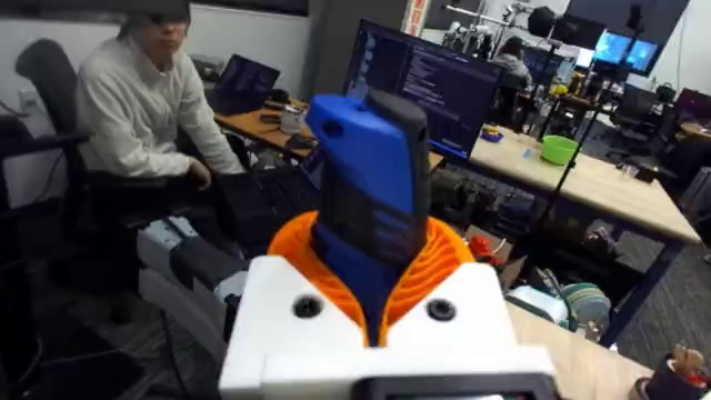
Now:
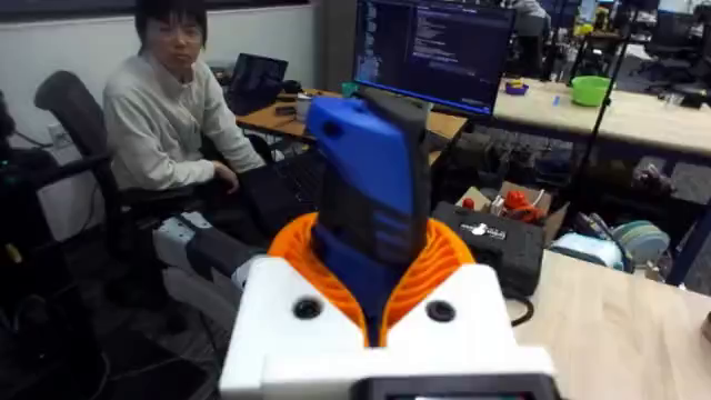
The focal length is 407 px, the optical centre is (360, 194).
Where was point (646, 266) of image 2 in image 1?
[587, 325]
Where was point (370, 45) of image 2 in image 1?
[364, 72]
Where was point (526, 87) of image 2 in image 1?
[500, 135]
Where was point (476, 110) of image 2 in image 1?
[454, 152]
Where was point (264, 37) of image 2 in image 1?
[259, 40]
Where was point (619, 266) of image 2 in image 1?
[564, 324]
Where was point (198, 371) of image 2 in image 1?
[136, 368]
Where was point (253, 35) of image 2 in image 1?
[249, 36]
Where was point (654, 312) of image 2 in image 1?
[590, 372]
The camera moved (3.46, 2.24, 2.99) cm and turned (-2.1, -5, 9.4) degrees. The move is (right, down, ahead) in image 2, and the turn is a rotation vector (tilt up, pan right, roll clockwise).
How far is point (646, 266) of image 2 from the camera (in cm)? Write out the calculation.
Match in image 1: (587, 325)
Lens distortion: small
Without the rotation = (587, 325) rotated by (2.1, 5, -9.4) degrees = (652, 272)
Disparity in x = 652 - 646 = 6 px, too small to triangulate
Depth by eye ≈ 99.6 cm
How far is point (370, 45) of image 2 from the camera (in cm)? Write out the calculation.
Match in image 1: (364, 72)
Lens distortion: small
Without the rotation = (364, 72) rotated by (2.1, 5, -9.4) degrees = (378, 53)
Disparity in x = 378 - 370 = 8 px, too small to triangulate
Depth by eye ≈ 159.9 cm
